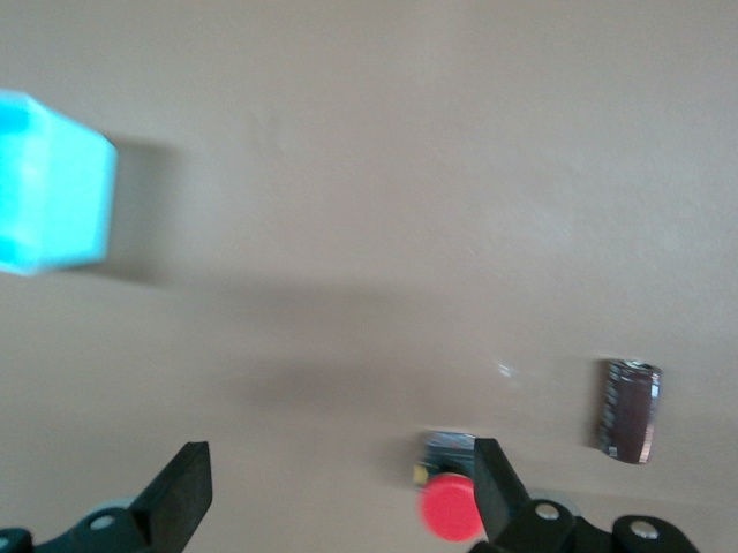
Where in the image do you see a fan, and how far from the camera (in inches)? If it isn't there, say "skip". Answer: skip
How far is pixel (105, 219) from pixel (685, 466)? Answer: 18.3 inches
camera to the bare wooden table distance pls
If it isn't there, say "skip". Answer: skip
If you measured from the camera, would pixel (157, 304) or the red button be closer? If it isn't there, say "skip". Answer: the red button
